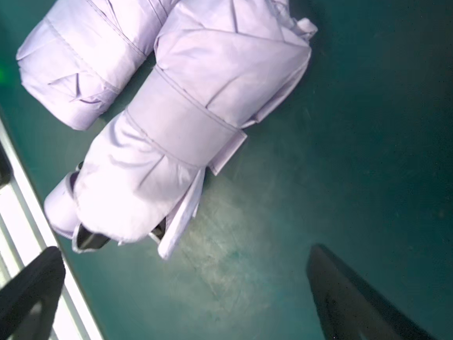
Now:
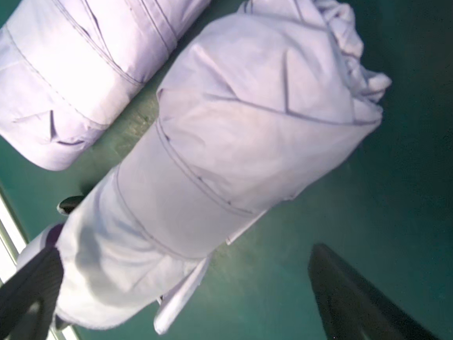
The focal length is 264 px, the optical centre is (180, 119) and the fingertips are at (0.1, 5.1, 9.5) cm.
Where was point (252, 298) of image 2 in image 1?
[245, 240]
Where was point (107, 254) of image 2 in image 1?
[119, 162]
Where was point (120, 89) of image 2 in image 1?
[128, 56]
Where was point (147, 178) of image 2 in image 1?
[149, 97]
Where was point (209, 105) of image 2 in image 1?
[187, 36]
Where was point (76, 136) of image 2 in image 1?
[95, 95]
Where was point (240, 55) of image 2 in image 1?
[205, 2]
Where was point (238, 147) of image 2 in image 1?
[208, 60]
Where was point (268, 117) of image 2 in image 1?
[225, 37]
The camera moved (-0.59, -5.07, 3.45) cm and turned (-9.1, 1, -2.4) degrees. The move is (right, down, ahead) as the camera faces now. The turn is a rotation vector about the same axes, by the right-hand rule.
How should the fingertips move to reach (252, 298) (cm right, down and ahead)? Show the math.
Match in image 1: (245, 240)
Lens distortion: small
Corrected for the turn = (245, 240) rotated by (9.1, -1, 2.4) degrees = (233, 194)
Disparity in y = 194 − 298 = -104 px
Pixels from centre = 194 − 119 = 75 px
Depth = (focal length × move down − pixels from centre × move ahead) / disparity = (264 × (-5.07) − 75 × 3.45) / (-104) = (-1338.48 − 258.75) / (-104) = -1597.23 / (-104) = 15.4 cm
Right of the camera ≈ 4.2 cm
Down from the camera ≈ 9.8 cm
From the fingertips = (right, down, depth) − fingertips = (4.2, 9.8, 15.4) − (0.1, 5.1, 9.5) = (4.1, 4.7, 5.9) cm
Would the fingertips close on that exact spot? no
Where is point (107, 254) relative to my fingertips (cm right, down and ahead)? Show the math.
Match in image 1: (119, 162)
Lens distortion: small
Corrected for the turn = (119, 162) rotated by (9.1, -1, 2.4) degrees = (114, 117)
Disparity in y = 117 − 254 = -137 px
Pixels from centre = 117 − 119 = -2 px
Depth = (focal length × move down − pixels from centre × move ahead) / disparity = (264 × (-5.07) − (-2) × 3.45) / (-137) = (-1338.48 − (-6.9)) / (-137) = -1331.58 / (-137) = 9.7 cm
Right of the camera ≈ -2.7 cm
Down from the camera ≈ 4.6 cm
From the fingertips = (right, down, depth) − fingertips = (-2.7, 4.6, 9.7) − (0.1, 5.1, 9.5) = (-2.8, -0.5, 0.2) cm
Would the fingertips close on that exact spot? maybe
